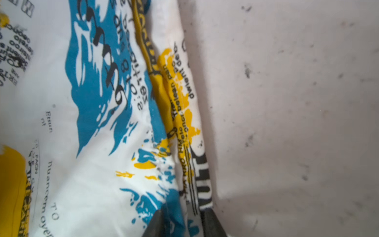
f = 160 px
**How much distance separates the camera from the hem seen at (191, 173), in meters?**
around 0.085 meters

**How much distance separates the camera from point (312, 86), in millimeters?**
around 69 millimeters

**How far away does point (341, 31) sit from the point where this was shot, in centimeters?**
around 6.4 centimeters

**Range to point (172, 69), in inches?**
around 3.2 inches

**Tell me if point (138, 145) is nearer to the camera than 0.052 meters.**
no

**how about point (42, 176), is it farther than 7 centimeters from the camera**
yes

